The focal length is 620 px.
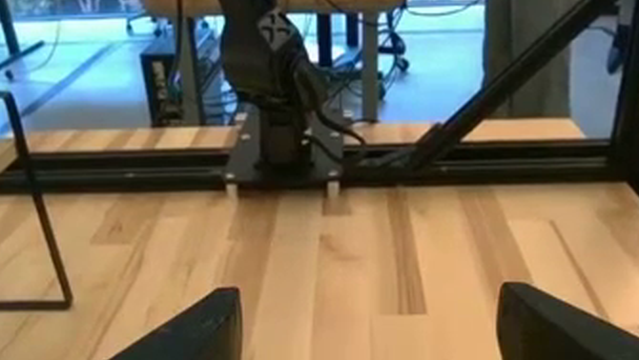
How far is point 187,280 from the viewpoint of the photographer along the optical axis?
0.524m

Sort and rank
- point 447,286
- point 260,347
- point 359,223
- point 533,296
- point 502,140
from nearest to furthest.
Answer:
1. point 533,296
2. point 260,347
3. point 447,286
4. point 359,223
5. point 502,140

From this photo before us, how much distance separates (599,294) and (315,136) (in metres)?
0.334

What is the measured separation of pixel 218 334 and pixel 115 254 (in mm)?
515

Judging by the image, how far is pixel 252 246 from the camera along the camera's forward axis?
569 mm

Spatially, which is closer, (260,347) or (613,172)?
(260,347)

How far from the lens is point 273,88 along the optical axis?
0.611m

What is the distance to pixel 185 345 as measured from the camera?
7.9 cm

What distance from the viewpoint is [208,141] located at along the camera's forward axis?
31.31 inches

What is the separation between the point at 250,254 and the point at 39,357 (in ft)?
0.638

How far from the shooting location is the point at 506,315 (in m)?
0.103

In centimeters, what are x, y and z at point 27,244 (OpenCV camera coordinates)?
(-28.2, 6.3, 58.8)

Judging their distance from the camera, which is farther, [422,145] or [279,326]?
[422,145]

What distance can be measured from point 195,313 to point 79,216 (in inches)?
23.33

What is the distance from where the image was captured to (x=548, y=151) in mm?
700

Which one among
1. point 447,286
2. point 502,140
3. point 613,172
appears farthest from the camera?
point 502,140

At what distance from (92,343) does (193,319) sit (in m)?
0.408

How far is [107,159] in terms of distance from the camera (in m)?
0.733

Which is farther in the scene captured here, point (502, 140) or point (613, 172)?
point (502, 140)

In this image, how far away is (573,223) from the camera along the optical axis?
58.4 cm

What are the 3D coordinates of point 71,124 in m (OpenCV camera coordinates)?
(-1.220, -0.270, 3.028)

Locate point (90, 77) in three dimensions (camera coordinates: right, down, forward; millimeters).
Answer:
(-1388, -622, 3745)

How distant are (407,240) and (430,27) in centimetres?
379.8
